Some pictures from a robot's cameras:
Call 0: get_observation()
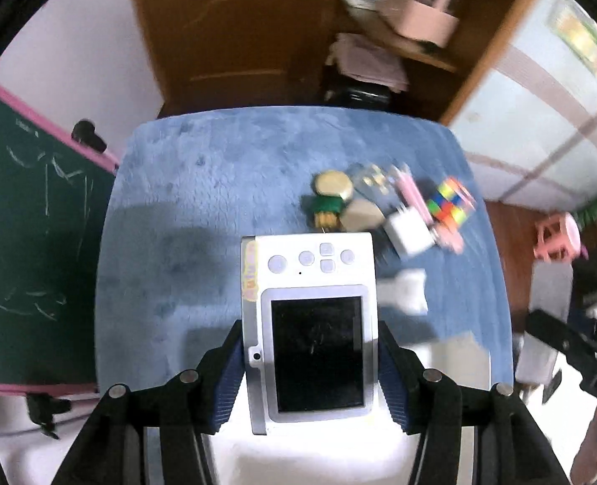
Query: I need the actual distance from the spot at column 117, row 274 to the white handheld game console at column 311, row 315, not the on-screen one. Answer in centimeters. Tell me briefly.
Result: About 34.2 cm.
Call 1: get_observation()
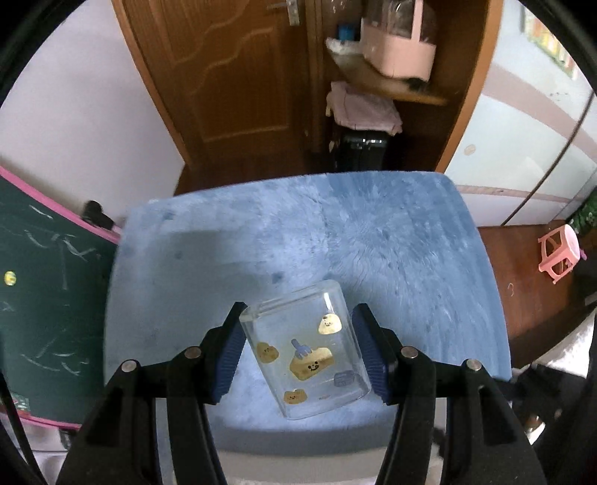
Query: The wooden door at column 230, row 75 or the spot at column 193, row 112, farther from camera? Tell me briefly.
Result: The spot at column 193, row 112, I'd say.
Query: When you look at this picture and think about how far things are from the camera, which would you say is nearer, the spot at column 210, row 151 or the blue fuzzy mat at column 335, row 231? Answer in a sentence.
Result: The blue fuzzy mat at column 335, row 231 is the nearer one.
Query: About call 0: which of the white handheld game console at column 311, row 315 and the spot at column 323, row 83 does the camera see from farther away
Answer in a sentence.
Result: The spot at column 323, row 83 is more distant.
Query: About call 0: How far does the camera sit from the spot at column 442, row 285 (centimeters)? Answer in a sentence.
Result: The camera is 33.3 cm from the spot at column 442, row 285.
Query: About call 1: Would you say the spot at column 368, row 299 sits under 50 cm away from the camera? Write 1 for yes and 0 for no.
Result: 1
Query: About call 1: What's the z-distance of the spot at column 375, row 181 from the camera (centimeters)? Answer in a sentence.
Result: I'd say 36.7 cm.
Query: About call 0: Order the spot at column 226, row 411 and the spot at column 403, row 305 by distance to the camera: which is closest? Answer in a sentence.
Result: The spot at column 226, row 411 is nearer the lens.
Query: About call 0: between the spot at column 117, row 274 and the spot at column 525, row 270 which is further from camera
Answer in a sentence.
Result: The more distant is the spot at column 525, row 270.
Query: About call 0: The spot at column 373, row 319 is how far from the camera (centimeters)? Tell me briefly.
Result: Around 9.5 cm.
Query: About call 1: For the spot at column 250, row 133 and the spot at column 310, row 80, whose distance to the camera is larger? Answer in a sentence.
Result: That's the spot at column 250, row 133.
